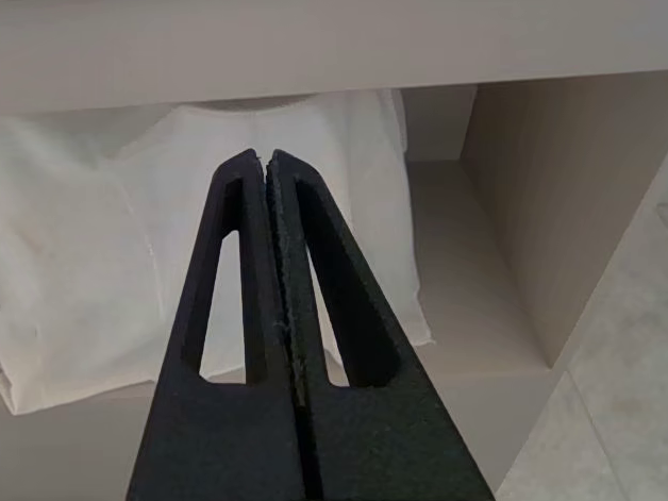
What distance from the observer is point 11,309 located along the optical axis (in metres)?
0.69

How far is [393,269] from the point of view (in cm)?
78.0

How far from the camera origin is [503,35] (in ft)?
1.49

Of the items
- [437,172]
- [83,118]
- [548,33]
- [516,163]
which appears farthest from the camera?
[437,172]

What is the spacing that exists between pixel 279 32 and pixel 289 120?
17.9 cm

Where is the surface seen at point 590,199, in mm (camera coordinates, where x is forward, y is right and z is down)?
(691, 233, -49)

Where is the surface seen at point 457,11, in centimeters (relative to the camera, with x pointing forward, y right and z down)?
(43.3, 7.4, -14.6)

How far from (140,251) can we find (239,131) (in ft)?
0.55

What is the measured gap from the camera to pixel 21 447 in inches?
31.13

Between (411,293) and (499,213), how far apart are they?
0.17 meters

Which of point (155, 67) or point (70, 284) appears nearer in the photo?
point (155, 67)

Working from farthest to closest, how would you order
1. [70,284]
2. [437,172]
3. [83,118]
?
[437,172]
[70,284]
[83,118]

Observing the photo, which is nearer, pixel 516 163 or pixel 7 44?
pixel 7 44

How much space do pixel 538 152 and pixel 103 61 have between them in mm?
520

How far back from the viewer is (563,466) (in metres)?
1.18

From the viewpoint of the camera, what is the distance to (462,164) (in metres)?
1.00

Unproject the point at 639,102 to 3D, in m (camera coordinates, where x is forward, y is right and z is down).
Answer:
(0.603, 0.242, -0.121)

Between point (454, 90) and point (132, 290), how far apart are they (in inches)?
19.82

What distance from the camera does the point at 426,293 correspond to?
86.3 cm

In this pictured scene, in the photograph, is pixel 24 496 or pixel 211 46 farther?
pixel 24 496

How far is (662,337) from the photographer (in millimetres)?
1350

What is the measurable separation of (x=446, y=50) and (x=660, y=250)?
1148 millimetres

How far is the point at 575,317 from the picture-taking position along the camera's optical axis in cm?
73.8
